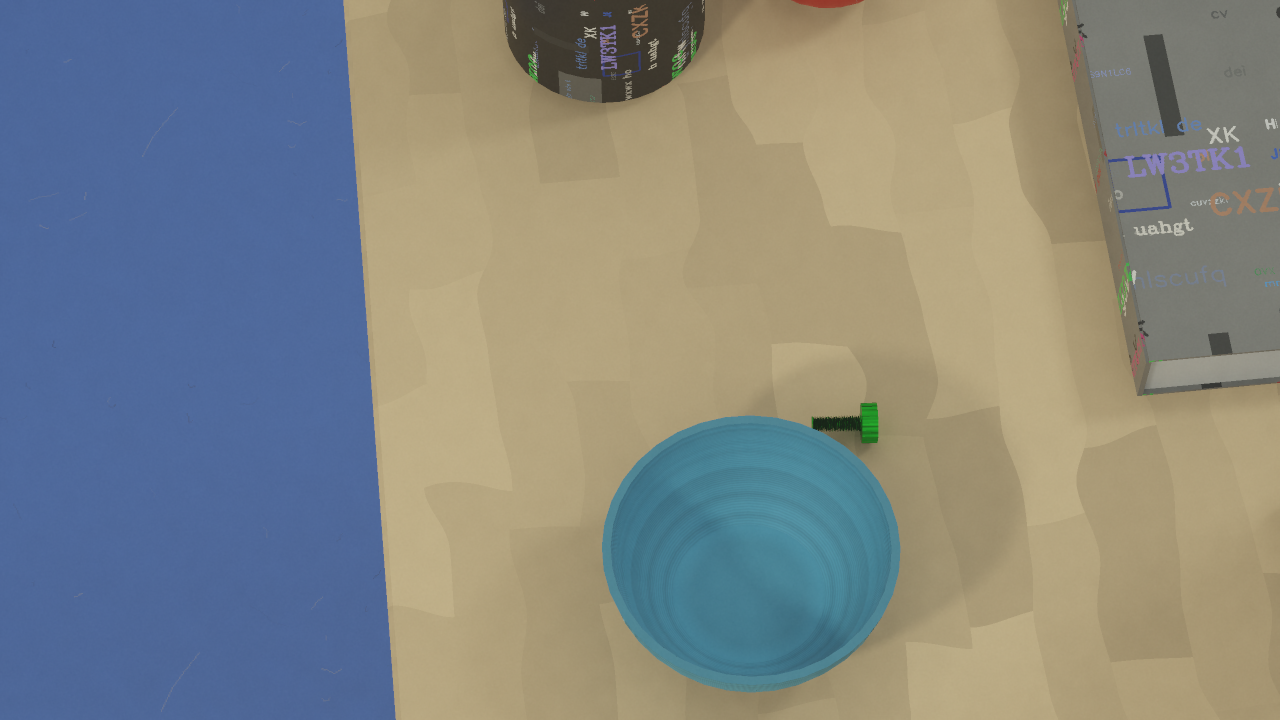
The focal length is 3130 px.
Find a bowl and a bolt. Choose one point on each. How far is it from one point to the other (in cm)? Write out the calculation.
Bowl: pixel (751, 552), depth ≈ 109.2 cm
Bolt: pixel (853, 423), depth ≈ 111.1 cm
Offset in the image plane ≈ 5.8 cm
Depth offset = 111.1 − 109.2 = 1.9 cm
Straight-line distance = √(offset in the image plane² + depth offset²) = √(5.8² + 1.9²) = 6.1 cm
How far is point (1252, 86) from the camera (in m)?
1.16
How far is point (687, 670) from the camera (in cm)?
103.1
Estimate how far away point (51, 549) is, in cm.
181.7
